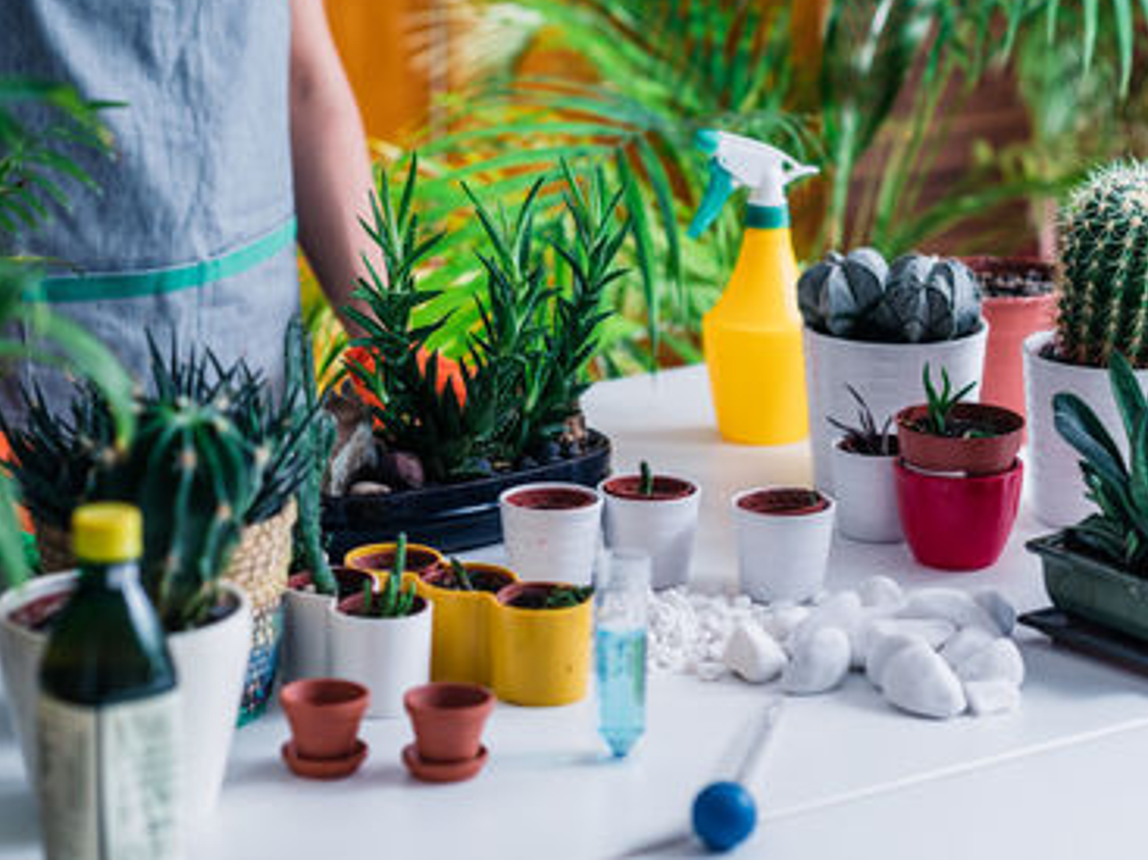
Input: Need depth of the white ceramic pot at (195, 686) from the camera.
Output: 159.0 cm
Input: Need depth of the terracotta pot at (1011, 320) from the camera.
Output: 237.8 cm
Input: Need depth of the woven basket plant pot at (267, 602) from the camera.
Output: 176.8 cm
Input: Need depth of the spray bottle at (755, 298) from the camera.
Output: 239.6 cm
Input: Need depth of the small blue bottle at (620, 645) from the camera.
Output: 171.1 cm
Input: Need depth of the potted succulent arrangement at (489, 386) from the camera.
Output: 204.4 cm
